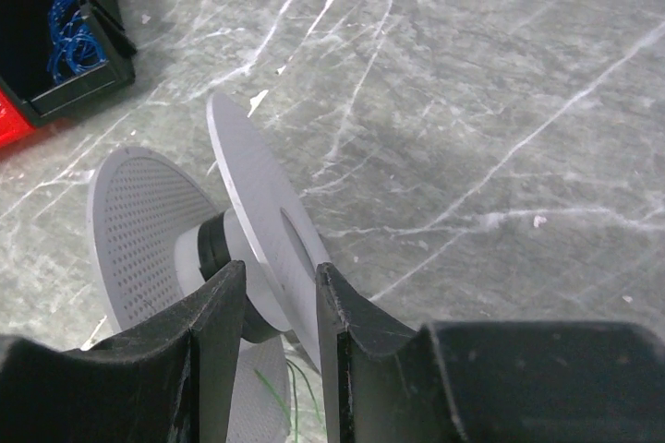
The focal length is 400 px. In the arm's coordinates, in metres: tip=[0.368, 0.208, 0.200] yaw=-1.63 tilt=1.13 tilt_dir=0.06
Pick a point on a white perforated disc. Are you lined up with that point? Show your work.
White perforated disc: at (265, 226)
Spot straight below the gripper: (350, 296)
Error right in the image ≈ -0.014 m
Error up in the image ≈ 0.022 m
Image right, in the arm's axes = (cos(yaw), sin(yaw)) = (cos(-1.63), sin(-1.63)) = (-0.059, -0.998)
Image up, in the arm's axes = (-sin(yaw), cos(yaw)) = (0.998, -0.059)
Move = error right · image right + error up · image up = -0.014 · (-0.059, -0.998) + 0.022 · (0.998, -0.059) = (0.023, 0.013) m
Goal = tip + move = (0.368, 0.208) + (0.023, 0.013) = (0.391, 0.221) m
Distance to move = √(0.023² + 0.013²) = 0.026 m
Lined up (within 0.02 m)? 0.026 ≥ 0.02, so no
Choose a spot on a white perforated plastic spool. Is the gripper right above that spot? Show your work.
White perforated plastic spool: at (149, 203)
Spot straight below the gripper: (350, 296)
Error right in the image ≈ -0.088 m
Error up in the image ≈ 0.044 m
Image right, in the arm's axes = (cos(yaw), sin(yaw)) = (cos(-1.63), sin(-1.63)) = (-0.059, -0.998)
Image up, in the arm's axes = (-sin(yaw), cos(yaw)) = (0.998, -0.059)
Move = error right · image right + error up · image up = -0.088 · (-0.059, -0.998) + 0.044 · (0.998, -0.059) = (0.049, 0.085) m
Goal = tip + move = (0.368, 0.208) + (0.049, 0.085) = (0.417, 0.293) m
Distance to move = √(0.049² + 0.085²) = 0.098 m
Lined up (within 0.02 m)? 0.098 ≥ 0.02, so no
